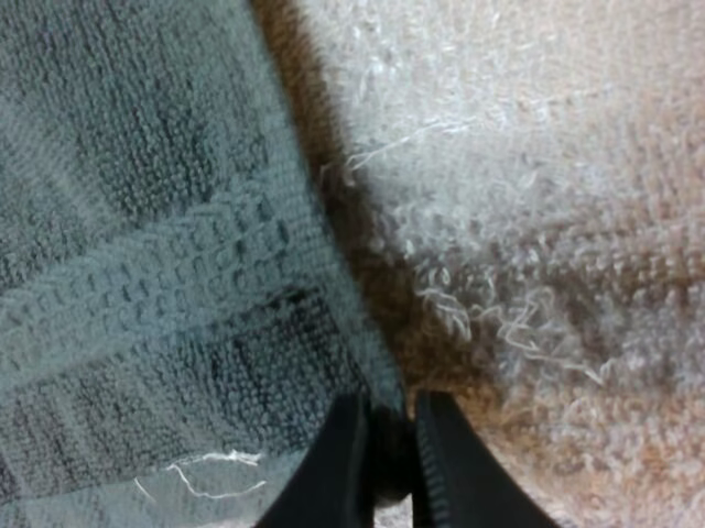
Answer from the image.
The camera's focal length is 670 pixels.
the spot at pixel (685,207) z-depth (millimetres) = 112
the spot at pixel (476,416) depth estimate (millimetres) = 137
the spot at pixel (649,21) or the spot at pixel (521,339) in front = spot at pixel (649,21)
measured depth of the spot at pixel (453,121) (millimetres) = 123
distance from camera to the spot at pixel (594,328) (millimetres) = 124
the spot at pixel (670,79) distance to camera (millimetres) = 107
